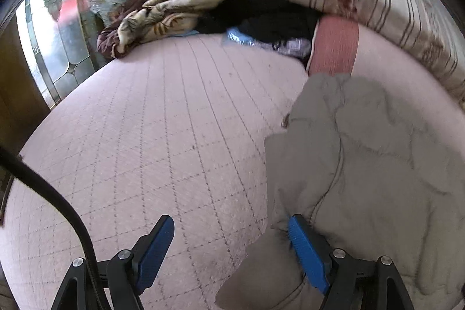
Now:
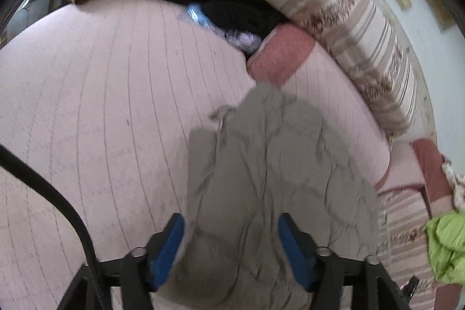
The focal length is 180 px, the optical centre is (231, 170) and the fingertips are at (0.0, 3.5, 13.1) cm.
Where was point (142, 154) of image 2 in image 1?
[213, 177]
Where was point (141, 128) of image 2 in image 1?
[209, 152]
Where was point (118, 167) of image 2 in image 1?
[187, 193]
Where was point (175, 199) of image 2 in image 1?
[254, 222]
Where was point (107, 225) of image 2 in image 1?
[174, 253]
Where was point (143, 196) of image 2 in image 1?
[215, 221]
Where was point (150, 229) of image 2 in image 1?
[225, 256]
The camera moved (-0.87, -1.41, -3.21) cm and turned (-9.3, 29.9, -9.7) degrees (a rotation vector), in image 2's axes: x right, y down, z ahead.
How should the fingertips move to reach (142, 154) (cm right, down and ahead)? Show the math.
Same point in image 1: (213, 177)
Lens distortion: too large to triangulate
Depth by eye ≈ 18.6 cm
Right of the camera ≈ -10.1 cm
Down from the camera ≈ -1.8 cm
From the fingertips = (right, down, depth) - fingertips = (-10.1, -1.8, 18.6) - (0.0, 3.5, 13.1) = (-10.1, -5.3, 5.5) cm
Would the fingertips close on that exact spot? no
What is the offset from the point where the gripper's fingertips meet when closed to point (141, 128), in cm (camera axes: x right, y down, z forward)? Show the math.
Same point in image 1: (209, 152)
Lens distortion: too large to triangulate
Depth by eye ≈ 19.5 cm
Right of the camera ≈ -10.9 cm
Down from the camera ≈ -5.1 cm
From the fingertips = (right, down, depth) - fingertips = (-10.9, -5.1, 19.5) - (0.0, 3.5, 13.1) = (-10.9, -8.6, 6.4) cm
Would the fingertips close on that exact spot? no
